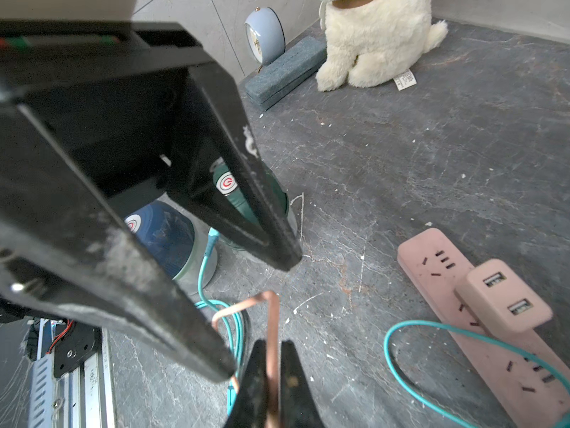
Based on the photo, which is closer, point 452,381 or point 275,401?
point 275,401

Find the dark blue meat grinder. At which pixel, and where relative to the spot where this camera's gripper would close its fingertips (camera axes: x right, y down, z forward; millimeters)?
(167, 237), offset (-121, -28, 151)

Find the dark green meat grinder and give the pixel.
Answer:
(275,200)

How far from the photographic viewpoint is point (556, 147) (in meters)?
0.26

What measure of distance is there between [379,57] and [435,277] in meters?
0.30

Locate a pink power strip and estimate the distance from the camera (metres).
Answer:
(429, 259), 0.224 metres

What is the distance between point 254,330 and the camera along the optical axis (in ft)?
0.89

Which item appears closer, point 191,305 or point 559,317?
point 191,305

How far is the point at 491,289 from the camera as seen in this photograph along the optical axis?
16.2 cm

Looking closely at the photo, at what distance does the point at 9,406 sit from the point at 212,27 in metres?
0.71

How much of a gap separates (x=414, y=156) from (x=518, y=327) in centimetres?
20.8

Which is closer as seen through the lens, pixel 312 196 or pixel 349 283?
pixel 349 283

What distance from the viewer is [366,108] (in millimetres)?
373

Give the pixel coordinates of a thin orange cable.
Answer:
(273, 318)

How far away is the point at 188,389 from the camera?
0.26m

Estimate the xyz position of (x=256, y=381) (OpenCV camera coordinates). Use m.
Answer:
(-0.008, 0.044, 0.067)

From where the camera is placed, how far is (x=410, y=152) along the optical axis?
0.31 meters

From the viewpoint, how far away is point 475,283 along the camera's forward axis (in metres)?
0.17

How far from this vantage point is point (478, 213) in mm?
255

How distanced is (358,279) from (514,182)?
0.19m

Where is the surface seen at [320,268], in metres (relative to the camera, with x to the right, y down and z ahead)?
(0.040, 0.059, 0.280)
